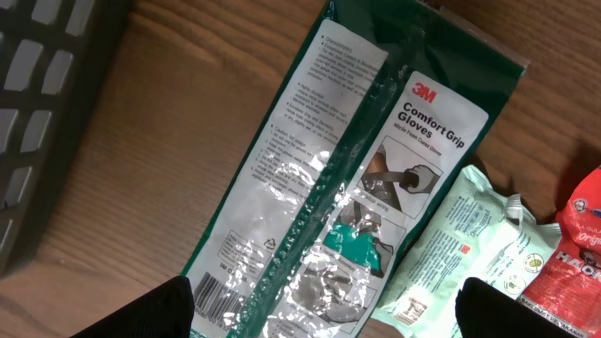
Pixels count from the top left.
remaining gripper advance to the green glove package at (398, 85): 14.6 cm
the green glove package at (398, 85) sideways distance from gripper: Right 5.0 cm
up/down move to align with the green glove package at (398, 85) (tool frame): Up 3.5 cm
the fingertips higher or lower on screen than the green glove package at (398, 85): Lower
